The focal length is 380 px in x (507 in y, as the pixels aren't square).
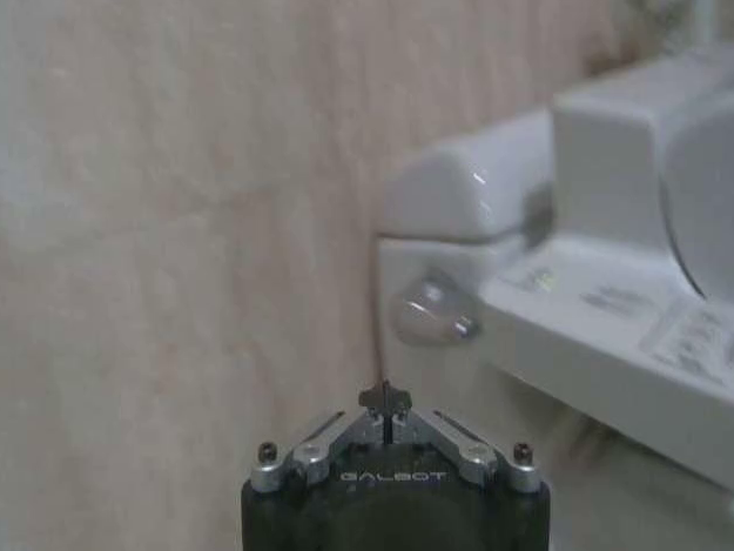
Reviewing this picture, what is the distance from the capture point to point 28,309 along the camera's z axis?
0.887 ft

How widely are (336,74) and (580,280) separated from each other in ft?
0.952

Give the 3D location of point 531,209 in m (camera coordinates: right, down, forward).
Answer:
(0.145, -0.043, 0.338)

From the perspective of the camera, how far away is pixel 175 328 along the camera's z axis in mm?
321

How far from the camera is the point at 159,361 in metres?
0.314

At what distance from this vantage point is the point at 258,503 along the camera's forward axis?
0.125 metres

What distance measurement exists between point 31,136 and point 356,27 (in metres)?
0.303

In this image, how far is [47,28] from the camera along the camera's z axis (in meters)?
0.277

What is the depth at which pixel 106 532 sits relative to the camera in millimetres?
292

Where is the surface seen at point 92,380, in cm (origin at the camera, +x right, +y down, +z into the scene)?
(-21.0, 6.0, 29.0)

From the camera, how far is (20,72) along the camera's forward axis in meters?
0.269

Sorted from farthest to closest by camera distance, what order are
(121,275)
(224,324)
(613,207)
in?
(224,324) > (121,275) > (613,207)

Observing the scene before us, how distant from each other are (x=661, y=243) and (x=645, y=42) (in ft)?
2.154

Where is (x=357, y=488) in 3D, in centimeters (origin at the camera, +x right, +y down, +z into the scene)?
(-0.3, 5.4, 12.8)

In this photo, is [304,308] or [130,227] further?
[304,308]

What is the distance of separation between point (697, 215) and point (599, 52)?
634 mm

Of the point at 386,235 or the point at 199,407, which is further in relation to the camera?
the point at 386,235

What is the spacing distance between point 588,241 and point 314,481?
23.7 centimetres

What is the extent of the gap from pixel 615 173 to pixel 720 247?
6.4cm

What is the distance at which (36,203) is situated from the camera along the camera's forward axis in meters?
0.273

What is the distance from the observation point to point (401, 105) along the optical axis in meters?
0.460

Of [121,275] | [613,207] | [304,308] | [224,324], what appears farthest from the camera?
[304,308]

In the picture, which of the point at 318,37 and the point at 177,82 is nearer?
the point at 177,82
